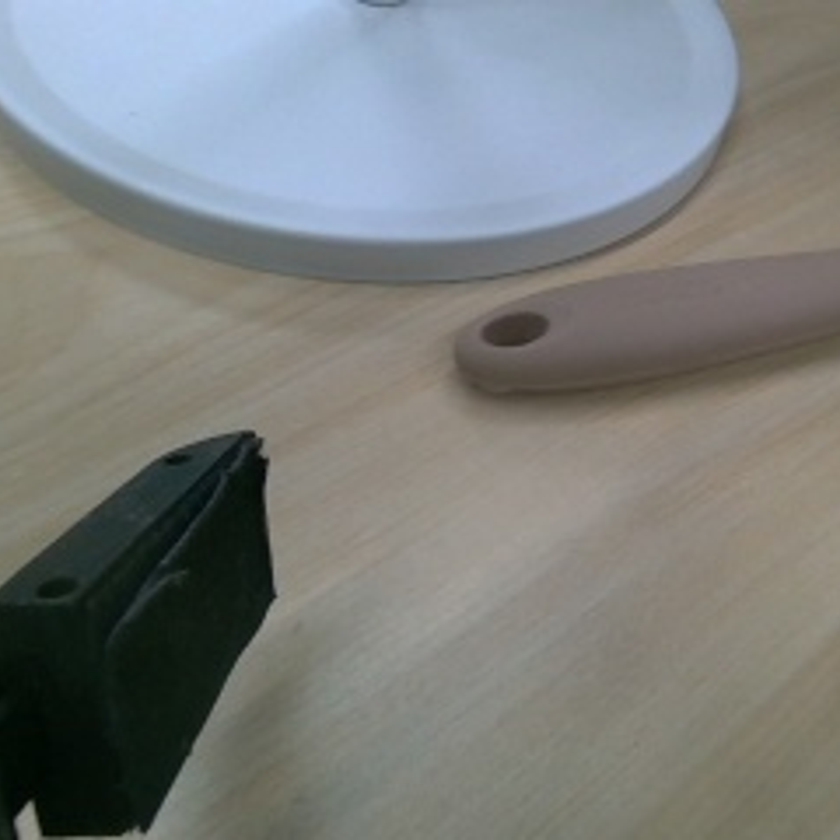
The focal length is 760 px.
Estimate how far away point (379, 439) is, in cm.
14.4
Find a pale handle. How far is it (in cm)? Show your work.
Position in the image: (628, 327)
Edges: (727, 265), (742, 355)
Size in pixels = sqrt((742 - 727)**2 + (355 - 265)**2) = 91 px
Physical size ~ 1.9 cm
Depth = focal length * physical size / size in pixels = 760 * 1.9 / 91 = 15.9 cm
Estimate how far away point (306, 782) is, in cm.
11.0
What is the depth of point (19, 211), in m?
0.162
